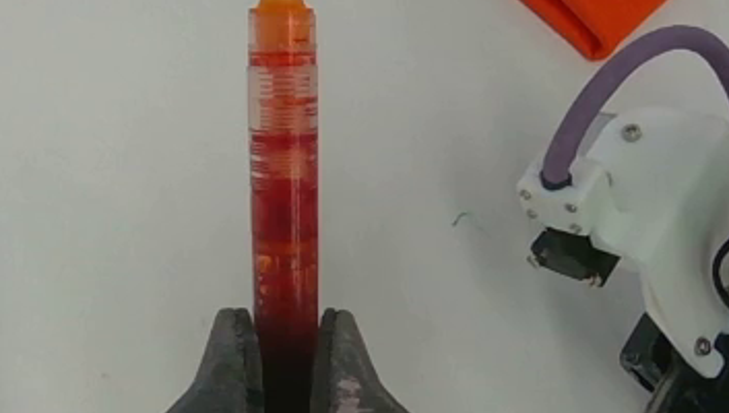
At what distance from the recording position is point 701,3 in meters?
0.48

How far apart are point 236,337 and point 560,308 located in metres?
0.29

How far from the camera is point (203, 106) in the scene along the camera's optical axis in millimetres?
390

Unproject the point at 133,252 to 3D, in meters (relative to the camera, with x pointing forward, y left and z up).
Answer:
(0.360, 0.095, -0.019)

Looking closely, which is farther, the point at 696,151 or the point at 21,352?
the point at 21,352

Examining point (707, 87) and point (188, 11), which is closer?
point (188, 11)

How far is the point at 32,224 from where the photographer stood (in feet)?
1.16

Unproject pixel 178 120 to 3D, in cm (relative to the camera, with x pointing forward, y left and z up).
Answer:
(38.5, 8.2, 3.7)

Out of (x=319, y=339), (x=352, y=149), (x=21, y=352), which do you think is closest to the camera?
(x=319, y=339)

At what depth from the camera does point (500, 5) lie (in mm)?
451

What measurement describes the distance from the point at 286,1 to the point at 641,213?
6.73 inches

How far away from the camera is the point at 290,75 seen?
0.394 feet

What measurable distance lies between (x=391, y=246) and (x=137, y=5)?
6.23 inches

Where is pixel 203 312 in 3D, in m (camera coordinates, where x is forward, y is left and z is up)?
(0.359, 0.066, -0.043)

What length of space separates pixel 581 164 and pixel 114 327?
190 mm

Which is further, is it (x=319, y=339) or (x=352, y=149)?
(x=352, y=149)

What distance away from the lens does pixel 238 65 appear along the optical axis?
40.2cm

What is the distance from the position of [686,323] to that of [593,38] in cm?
21.2

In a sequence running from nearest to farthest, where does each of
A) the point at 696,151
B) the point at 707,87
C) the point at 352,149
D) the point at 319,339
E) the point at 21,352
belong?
the point at 319,339, the point at 696,151, the point at 21,352, the point at 352,149, the point at 707,87

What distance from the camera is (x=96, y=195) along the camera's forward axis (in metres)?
0.36

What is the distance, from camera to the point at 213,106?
0.39 metres

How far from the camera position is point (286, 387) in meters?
0.11

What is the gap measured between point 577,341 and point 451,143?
105mm
